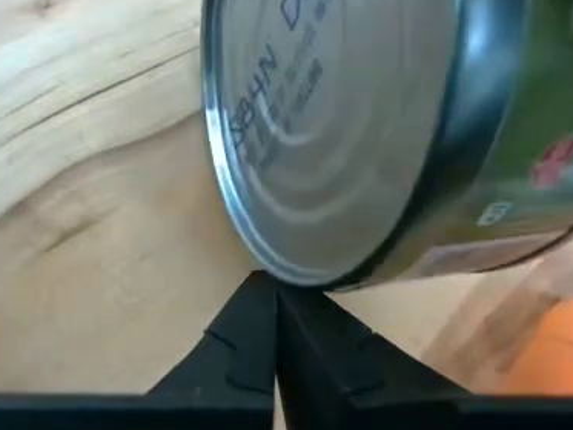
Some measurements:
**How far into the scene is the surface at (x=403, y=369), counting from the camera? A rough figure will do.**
7 cm

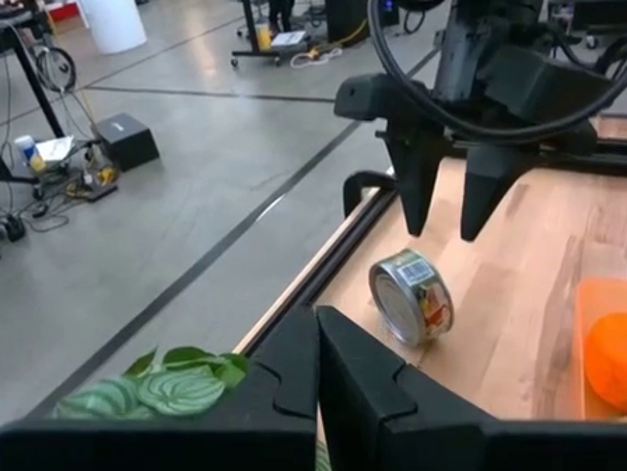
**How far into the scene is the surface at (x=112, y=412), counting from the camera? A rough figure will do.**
25 cm

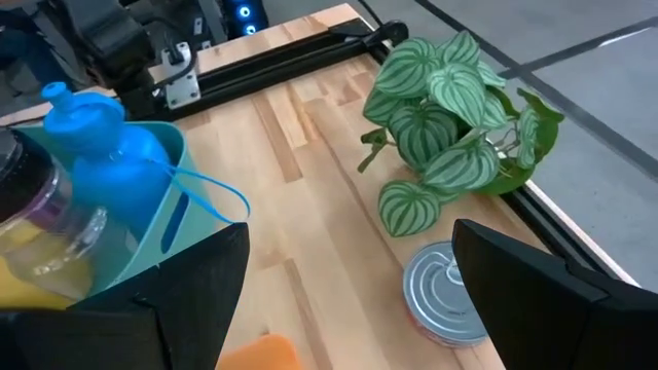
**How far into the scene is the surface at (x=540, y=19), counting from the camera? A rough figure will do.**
203 cm

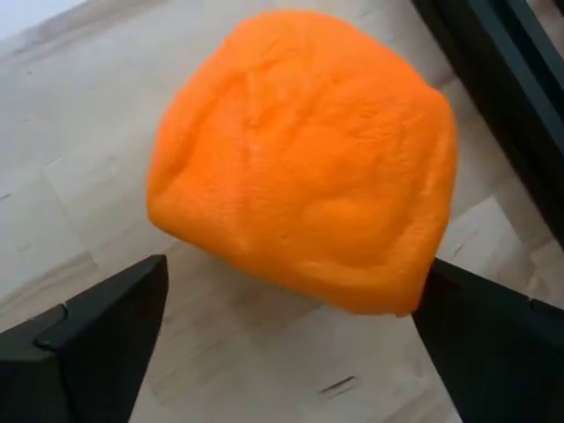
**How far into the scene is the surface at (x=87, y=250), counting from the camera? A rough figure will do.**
12 cm

